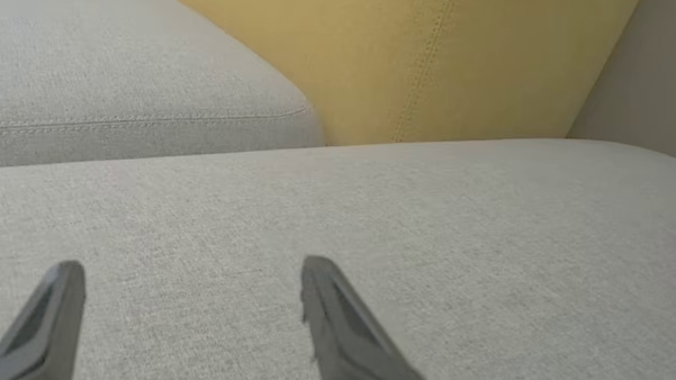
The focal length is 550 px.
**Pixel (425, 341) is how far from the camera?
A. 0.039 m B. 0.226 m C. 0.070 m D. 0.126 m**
B. 0.226 m

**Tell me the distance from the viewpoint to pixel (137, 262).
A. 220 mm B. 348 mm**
A. 220 mm

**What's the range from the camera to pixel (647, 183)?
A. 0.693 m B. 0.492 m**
B. 0.492 m

